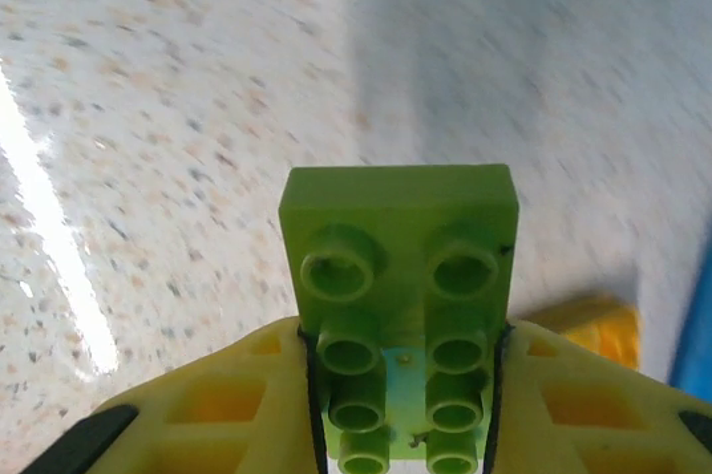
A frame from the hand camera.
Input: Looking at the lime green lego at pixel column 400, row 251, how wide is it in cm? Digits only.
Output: 3.1
